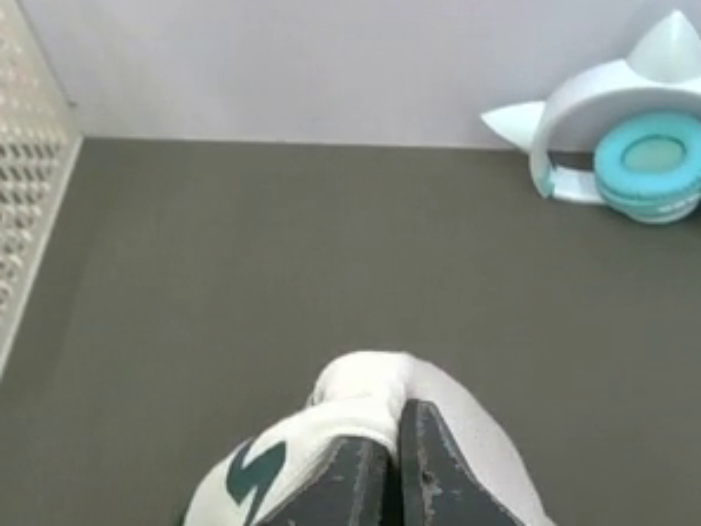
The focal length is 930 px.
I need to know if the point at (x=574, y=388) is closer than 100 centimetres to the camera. yes
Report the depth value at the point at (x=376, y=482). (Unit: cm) 10.5 centimetres
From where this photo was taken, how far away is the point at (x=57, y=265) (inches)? 28.7 inches
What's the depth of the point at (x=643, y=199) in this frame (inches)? 26.1 inches
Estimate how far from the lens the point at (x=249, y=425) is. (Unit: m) 0.636 metres
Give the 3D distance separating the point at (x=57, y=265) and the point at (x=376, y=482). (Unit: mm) 665 millimetres
